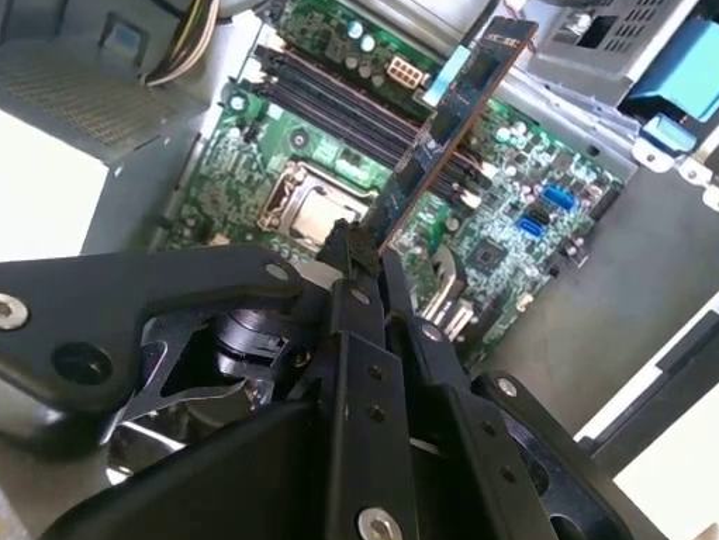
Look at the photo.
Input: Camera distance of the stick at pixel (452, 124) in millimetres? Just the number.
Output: 150
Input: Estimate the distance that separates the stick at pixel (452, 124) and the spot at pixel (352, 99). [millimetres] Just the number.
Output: 195
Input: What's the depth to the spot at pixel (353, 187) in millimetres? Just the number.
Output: 364
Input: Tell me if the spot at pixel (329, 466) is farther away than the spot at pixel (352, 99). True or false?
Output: False
